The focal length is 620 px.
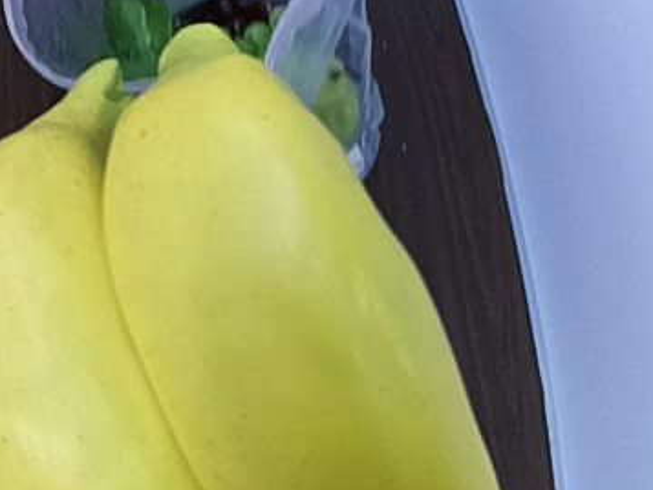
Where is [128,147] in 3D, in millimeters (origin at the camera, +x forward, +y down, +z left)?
(68, -11, 23)

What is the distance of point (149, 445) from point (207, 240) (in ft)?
0.079

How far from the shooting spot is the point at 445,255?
0.541 m

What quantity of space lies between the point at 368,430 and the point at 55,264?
0.128 feet

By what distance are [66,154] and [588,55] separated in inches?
24.03

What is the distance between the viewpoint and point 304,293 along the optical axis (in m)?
0.063

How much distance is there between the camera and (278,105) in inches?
2.68

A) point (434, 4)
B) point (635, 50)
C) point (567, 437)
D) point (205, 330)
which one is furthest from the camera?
point (434, 4)

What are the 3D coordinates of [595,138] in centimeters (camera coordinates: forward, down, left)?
(56.8, -10.6, -26.5)

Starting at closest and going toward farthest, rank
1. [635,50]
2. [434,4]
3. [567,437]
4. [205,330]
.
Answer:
[205,330], [635,50], [567,437], [434,4]

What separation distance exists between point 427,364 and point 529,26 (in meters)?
0.647

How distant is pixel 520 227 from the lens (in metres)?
0.621

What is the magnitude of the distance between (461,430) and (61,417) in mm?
48

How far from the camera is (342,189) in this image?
68mm

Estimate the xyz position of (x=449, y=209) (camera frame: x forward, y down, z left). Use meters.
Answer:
(0.561, -0.033, -0.112)

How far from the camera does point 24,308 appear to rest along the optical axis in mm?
62

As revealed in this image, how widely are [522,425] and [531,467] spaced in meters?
0.043

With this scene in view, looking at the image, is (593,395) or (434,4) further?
(434,4)

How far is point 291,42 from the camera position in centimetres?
19.2

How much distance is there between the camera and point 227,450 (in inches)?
2.57

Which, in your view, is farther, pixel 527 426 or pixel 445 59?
pixel 445 59

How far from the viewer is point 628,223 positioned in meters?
0.540
